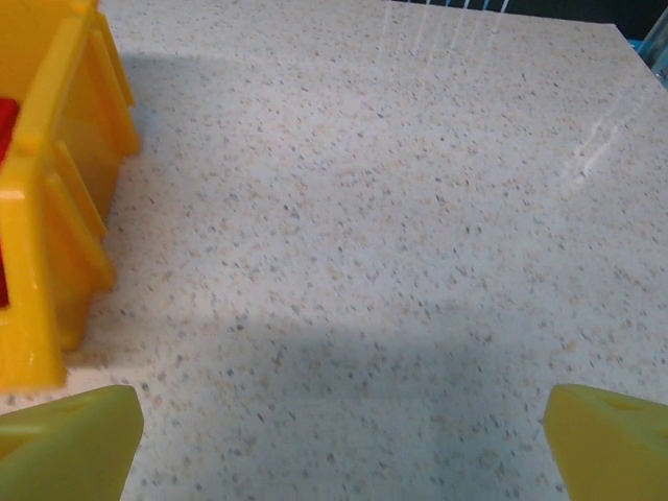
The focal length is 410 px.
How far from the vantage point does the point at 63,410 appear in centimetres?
7.7

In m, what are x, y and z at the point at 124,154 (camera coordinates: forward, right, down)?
(0.232, -0.120, -0.057)

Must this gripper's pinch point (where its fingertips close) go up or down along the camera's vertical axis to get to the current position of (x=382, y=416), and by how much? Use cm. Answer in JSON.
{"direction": "down", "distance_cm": 3.0}

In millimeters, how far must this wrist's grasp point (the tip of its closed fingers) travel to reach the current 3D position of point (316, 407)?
74

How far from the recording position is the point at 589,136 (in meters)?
0.288

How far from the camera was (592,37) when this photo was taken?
0.382m

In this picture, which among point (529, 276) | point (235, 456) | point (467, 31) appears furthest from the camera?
point (467, 31)

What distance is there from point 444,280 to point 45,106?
177 mm

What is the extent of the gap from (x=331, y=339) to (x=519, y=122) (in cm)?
21.6

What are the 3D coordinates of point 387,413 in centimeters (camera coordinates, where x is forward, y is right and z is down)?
(16.3, 2.1, 6.4)

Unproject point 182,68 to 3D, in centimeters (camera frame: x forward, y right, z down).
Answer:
(29.0, -11.0, -13.3)

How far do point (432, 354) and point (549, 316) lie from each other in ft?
0.212

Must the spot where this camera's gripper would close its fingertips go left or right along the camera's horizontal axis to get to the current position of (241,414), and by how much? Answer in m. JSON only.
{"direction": "left", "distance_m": 0.038}

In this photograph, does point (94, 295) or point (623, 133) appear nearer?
point (94, 295)

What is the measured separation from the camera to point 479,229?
226mm

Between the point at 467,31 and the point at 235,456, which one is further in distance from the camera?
the point at 467,31

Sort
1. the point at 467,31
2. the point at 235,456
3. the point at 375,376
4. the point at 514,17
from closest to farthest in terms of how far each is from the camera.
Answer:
1. the point at 235,456
2. the point at 375,376
3. the point at 467,31
4. the point at 514,17

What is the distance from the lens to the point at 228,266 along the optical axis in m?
0.197

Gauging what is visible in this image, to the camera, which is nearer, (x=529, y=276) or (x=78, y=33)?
(x=78, y=33)

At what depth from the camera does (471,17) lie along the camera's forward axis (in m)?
0.384

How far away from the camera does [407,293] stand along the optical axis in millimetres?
197

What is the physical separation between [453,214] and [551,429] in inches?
6.03

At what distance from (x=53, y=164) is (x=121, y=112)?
0.280 feet

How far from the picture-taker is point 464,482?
151 millimetres

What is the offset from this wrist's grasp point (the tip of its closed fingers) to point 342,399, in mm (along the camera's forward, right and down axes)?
(72, 2, 24)

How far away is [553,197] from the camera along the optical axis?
247 mm

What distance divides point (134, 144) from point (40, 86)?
0.087 meters
